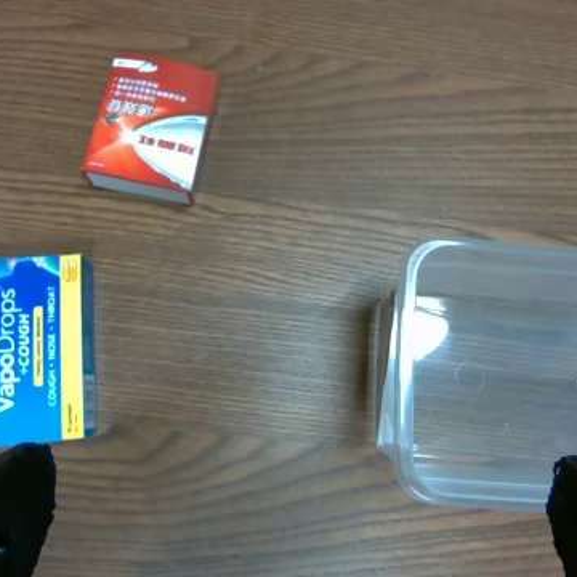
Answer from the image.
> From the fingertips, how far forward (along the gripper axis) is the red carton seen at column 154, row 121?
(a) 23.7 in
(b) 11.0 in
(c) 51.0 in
(b)
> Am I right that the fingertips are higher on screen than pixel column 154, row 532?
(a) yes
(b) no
(a)
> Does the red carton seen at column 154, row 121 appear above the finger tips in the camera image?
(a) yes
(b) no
(a)
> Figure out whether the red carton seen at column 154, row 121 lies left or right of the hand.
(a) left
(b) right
(a)
